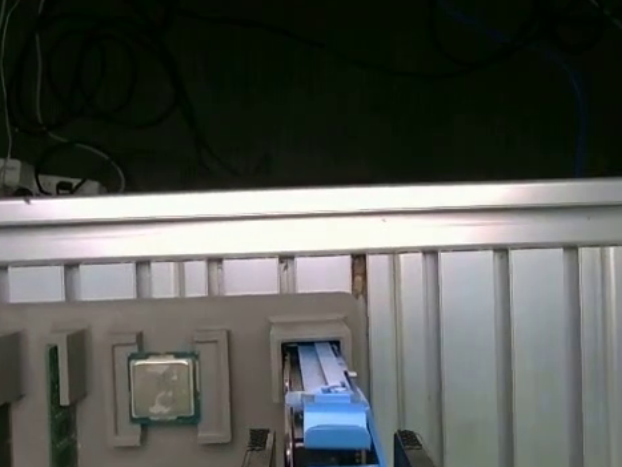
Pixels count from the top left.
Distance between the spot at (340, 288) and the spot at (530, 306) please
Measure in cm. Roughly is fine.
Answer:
around 11 cm
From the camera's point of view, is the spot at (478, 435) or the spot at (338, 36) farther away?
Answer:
the spot at (338, 36)
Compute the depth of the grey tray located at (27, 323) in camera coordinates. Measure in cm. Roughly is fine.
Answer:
around 28 cm
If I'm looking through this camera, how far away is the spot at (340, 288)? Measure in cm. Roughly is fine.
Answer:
around 29 cm
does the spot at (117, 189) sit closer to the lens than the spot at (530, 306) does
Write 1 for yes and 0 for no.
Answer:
0
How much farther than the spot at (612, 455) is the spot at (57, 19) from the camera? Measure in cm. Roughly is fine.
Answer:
around 84 cm
